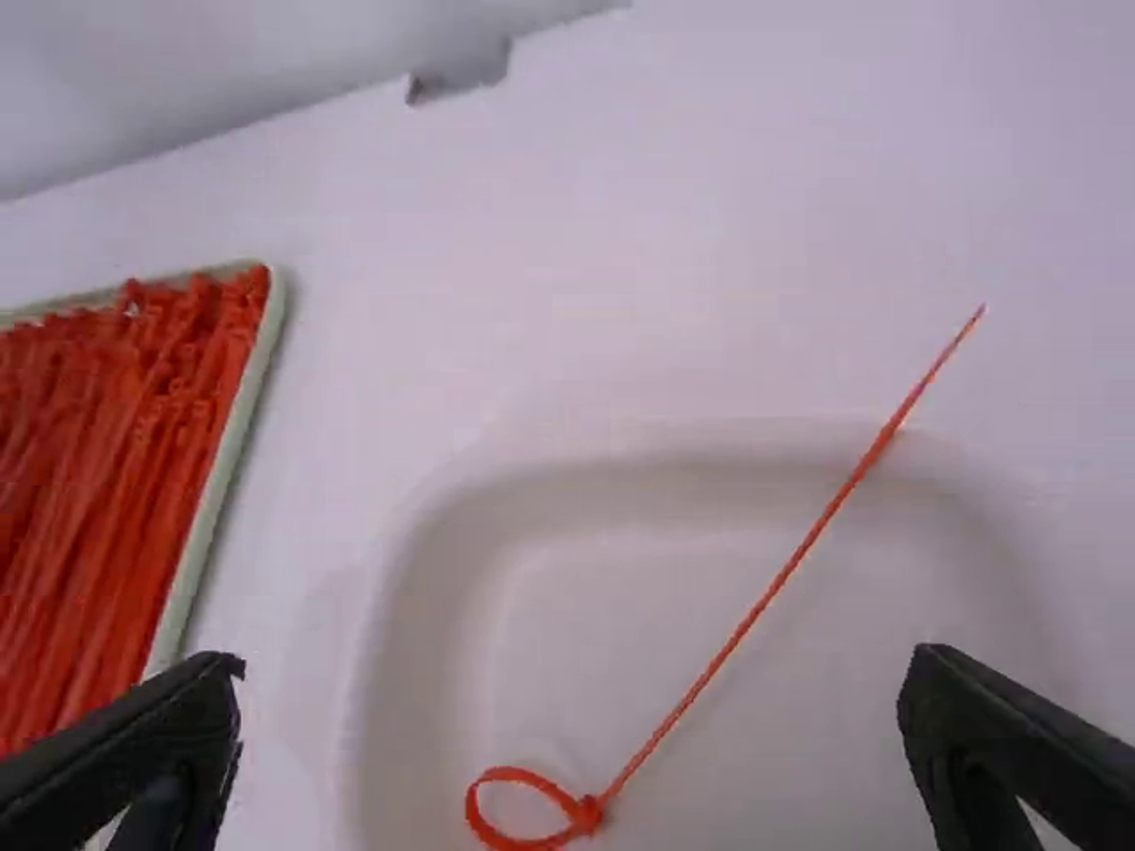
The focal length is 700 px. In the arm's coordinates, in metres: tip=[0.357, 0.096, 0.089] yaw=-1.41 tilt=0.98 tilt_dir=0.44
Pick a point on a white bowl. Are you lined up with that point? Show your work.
White bowl: at (412, 587)
Where the gripper would land if lowered straight down: (743, 739)
Gap right in the image ≈ -0.096 m
Gap up in the image ≈ 0.047 m
Image right, in the arm's axes = (cos(yaw), sin(yaw)) = (cos(-1.41), sin(-1.41)) = (0.160, -0.987)
Image up, in the arm's axes = (-sin(yaw), cos(yaw)) = (0.987, 0.160)
Move = gap right × image right + gap up × image up = -0.096 × (0.160, -0.987) + 0.047 × (0.987, 0.160) = (0.031, 0.102) m
Target = tip + move = (0.357, 0.096) + (0.031, 0.102) = (0.388, 0.198) m
Length of the move = √(0.031² + 0.102²) = 0.107 m
Lined up (within 0.02 m)? 0.107 ≥ 0.02, so no
